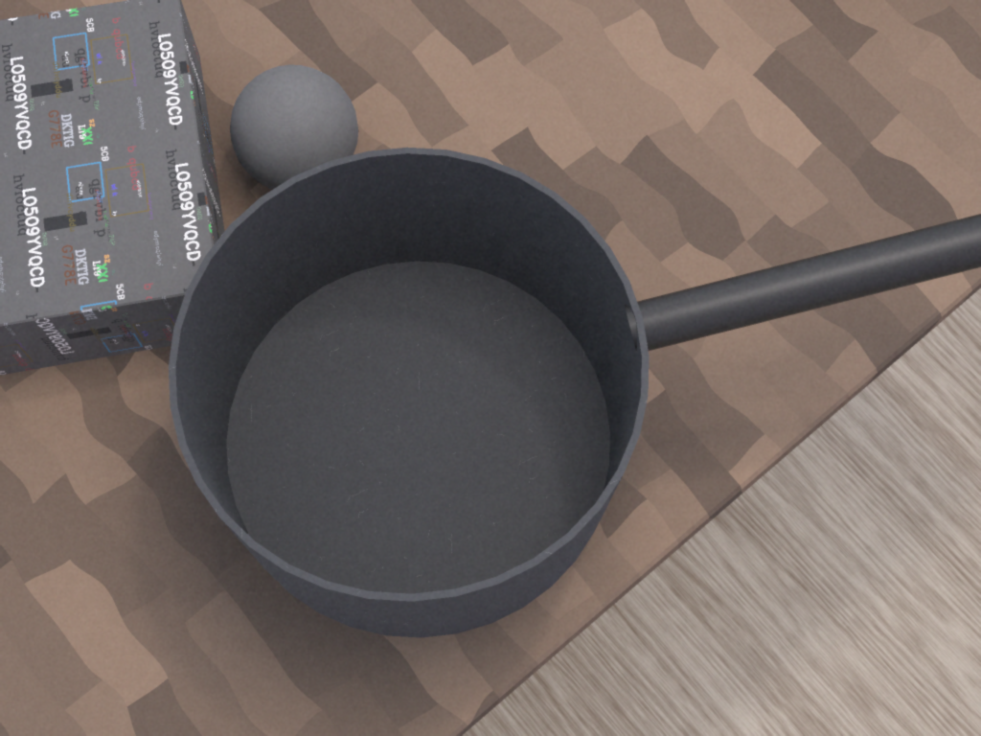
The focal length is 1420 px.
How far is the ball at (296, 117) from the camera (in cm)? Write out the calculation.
True size ≈ 6.2 cm
Edge pixels: (233, 145), (348, 95)
Size in pixels = √((348 - 233)² + (145 - 95)²) = 125 px
Distance = focal length × true size / size in pixels = 1420 × 6.2 / 125 = 70.4 cm
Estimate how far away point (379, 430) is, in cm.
69.6
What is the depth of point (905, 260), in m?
0.587
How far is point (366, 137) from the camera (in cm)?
75.4
